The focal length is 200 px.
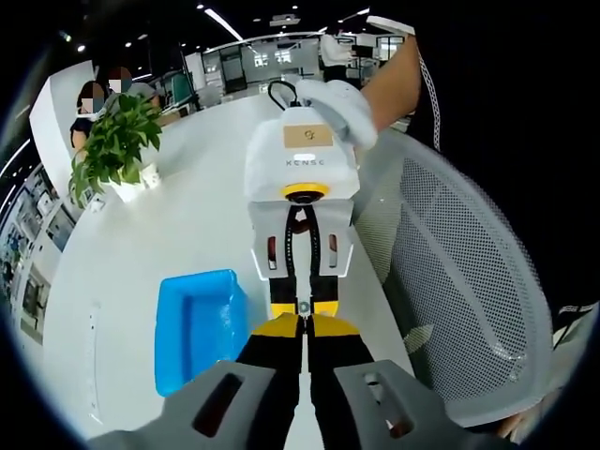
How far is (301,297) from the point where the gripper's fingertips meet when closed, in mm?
143

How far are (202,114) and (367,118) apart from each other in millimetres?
1502

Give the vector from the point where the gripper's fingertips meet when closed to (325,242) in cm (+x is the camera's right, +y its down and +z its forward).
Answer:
(1.5, -4.5, 4.0)

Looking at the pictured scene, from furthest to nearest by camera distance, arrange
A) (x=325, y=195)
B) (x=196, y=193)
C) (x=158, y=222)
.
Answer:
(x=196, y=193), (x=158, y=222), (x=325, y=195)

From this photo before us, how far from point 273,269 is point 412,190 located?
0.232 meters

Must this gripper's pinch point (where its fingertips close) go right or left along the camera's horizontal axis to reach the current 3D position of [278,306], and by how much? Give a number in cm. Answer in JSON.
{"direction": "left", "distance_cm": 2.3}

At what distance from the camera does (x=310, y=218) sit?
0.528 ft

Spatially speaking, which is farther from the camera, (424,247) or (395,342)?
(424,247)

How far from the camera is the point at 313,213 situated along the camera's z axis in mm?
158

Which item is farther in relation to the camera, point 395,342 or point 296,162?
point 395,342

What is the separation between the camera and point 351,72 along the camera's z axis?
144.12 inches

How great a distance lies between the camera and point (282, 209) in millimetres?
157

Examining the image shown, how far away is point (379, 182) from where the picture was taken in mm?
318

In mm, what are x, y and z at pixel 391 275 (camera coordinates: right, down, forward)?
(142, 79, 287)

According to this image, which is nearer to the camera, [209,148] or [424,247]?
[424,247]

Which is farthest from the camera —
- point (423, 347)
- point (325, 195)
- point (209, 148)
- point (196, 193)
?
point (209, 148)

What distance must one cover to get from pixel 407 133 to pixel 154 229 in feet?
1.790

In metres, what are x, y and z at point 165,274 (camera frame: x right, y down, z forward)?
(-0.249, 0.088, 0.288)

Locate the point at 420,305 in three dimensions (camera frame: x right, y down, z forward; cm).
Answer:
(16.1, 10.9, 22.0)

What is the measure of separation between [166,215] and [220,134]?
48.3 cm

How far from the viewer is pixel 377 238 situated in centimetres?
32.7

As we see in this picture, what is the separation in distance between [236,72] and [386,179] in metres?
5.434

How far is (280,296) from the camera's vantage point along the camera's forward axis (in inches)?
5.96

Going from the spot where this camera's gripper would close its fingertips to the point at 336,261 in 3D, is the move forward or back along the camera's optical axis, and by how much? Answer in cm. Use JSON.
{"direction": "forward", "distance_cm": 3.9}

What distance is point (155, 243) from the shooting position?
1.116ft

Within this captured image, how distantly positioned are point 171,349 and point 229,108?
137.5 centimetres

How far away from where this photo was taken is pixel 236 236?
33.4 cm
